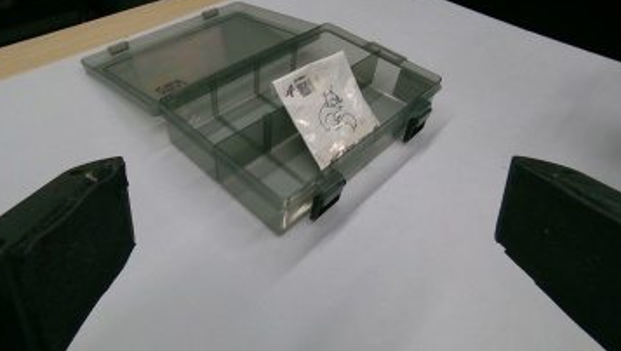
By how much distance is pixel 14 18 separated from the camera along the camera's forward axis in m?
1.45

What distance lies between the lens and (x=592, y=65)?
460 mm

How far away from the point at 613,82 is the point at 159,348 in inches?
20.53

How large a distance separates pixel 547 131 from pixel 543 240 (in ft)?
1.09

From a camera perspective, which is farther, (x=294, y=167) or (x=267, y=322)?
(x=294, y=167)

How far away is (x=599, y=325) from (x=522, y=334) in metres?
0.18

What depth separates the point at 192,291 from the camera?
8.54 inches

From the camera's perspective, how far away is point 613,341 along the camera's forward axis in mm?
67

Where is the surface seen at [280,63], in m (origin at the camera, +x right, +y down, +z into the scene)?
(-0.028, -0.105, 0.352)

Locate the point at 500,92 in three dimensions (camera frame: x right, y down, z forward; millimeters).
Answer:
(195, -85, 397)

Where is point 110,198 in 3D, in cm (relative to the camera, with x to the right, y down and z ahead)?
(-4.0, 0.5, 7.4)

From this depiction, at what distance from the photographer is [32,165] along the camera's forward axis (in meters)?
0.26

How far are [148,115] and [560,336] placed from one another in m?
0.33

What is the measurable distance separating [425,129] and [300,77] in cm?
12.7

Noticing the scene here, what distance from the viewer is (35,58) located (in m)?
0.38

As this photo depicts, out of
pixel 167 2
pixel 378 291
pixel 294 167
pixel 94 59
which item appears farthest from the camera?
pixel 167 2

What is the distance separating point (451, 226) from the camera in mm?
272

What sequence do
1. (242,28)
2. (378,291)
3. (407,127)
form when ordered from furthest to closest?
1. (242,28)
2. (407,127)
3. (378,291)

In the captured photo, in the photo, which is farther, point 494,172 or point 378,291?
point 494,172

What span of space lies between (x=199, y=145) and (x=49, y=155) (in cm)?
12.3

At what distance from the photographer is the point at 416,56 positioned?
1.408 ft

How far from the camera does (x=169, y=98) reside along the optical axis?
276 mm
